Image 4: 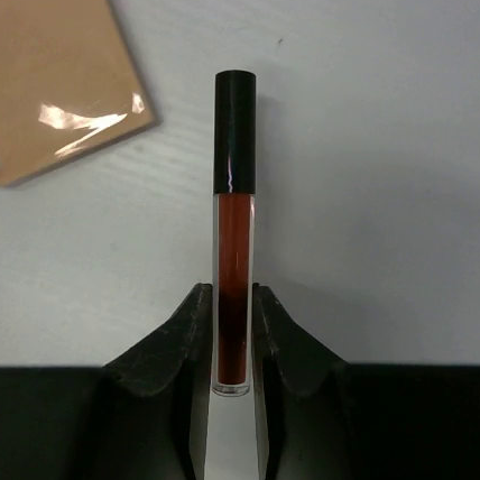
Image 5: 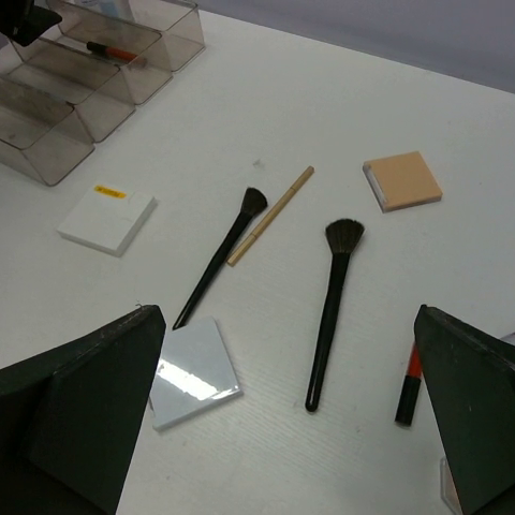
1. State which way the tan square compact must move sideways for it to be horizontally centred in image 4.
Right.
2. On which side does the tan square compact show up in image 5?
Right.
